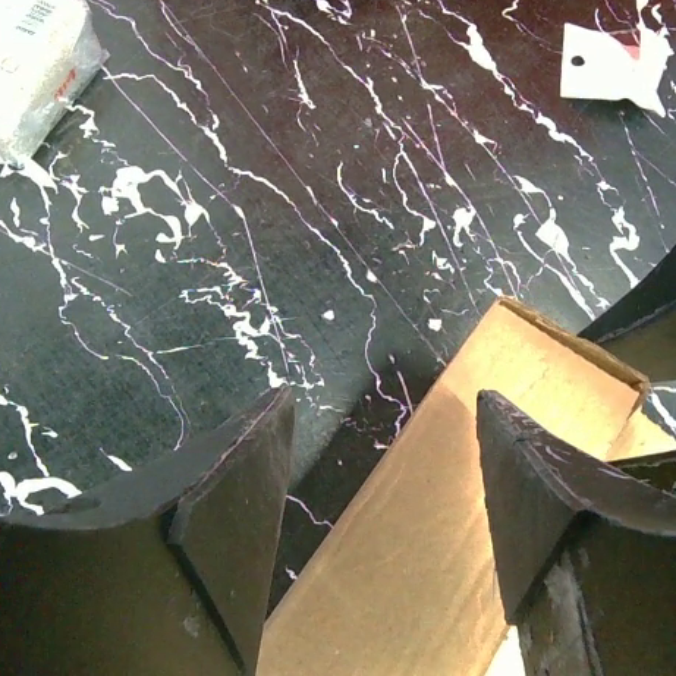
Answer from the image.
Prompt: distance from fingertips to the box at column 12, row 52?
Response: around 8.0 inches

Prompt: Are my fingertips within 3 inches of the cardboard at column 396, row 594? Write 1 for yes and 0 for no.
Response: 1

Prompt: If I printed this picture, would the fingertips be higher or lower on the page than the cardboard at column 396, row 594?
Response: higher

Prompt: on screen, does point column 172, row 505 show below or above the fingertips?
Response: below

